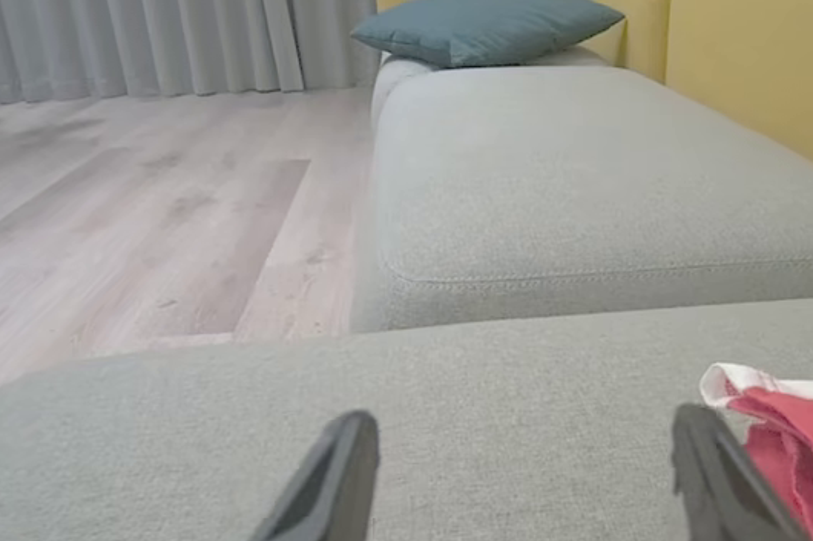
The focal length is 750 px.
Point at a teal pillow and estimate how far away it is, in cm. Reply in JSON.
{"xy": [496, 25], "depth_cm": 161.5}
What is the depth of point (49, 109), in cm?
319.4
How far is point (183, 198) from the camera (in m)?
1.992
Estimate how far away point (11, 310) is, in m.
1.388
